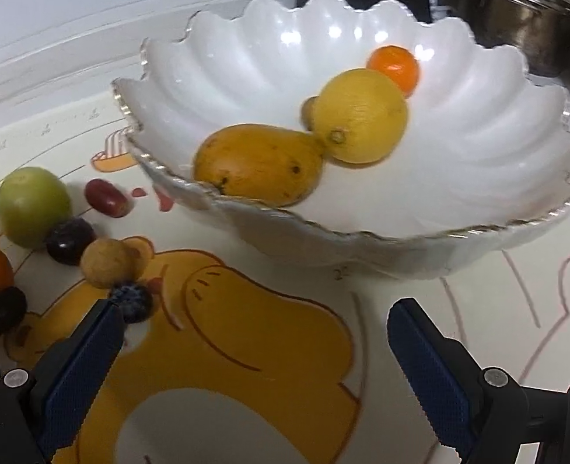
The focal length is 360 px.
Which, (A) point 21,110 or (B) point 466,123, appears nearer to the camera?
(B) point 466,123

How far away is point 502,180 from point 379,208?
0.284ft

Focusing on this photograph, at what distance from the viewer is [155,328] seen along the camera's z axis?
156mm

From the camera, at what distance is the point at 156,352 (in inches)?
5.84

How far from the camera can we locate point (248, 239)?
0.136 m

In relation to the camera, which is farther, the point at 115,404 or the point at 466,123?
the point at 466,123

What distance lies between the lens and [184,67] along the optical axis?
22.9cm

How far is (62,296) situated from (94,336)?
0.328 feet

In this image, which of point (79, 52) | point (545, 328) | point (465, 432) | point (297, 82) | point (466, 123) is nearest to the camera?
point (465, 432)

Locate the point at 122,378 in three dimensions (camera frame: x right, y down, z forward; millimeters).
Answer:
(-70, 66, 139)

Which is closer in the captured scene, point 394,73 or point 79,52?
point 394,73

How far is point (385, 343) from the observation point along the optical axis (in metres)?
0.153

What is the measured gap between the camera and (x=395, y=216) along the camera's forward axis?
19.1 centimetres

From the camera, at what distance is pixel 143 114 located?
0.564ft

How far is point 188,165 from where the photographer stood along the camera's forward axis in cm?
18.2

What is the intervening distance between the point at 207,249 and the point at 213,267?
0.012 meters

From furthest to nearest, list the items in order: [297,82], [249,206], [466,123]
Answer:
1. [297,82]
2. [466,123]
3. [249,206]

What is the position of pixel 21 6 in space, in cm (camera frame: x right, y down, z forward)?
(-29.5, -25.0, 26.3)

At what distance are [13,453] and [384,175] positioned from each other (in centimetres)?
21.6

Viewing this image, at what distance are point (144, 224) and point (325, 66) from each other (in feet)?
0.670

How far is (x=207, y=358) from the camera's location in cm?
14.8

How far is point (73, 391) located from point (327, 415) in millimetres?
98

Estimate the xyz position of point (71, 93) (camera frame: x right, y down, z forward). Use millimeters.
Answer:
(-222, -142, 307)
